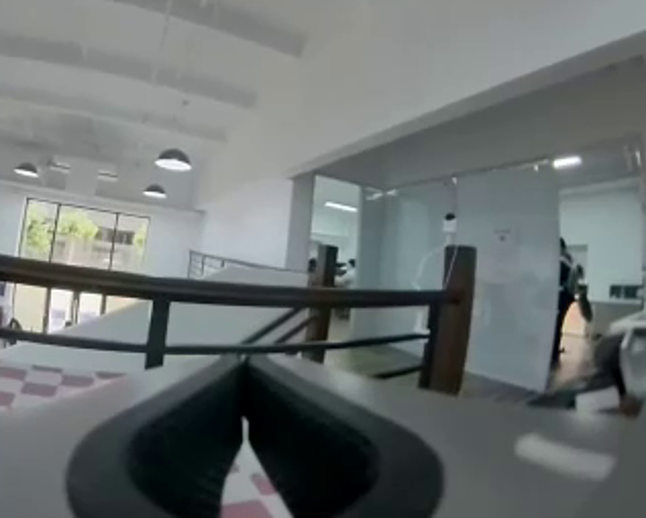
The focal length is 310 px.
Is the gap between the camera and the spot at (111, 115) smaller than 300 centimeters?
no
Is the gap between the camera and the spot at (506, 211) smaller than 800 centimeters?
yes
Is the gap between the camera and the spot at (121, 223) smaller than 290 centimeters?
no
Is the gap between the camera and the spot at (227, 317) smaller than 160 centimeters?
no
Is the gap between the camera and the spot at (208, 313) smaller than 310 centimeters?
yes
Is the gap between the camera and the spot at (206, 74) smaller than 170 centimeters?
no
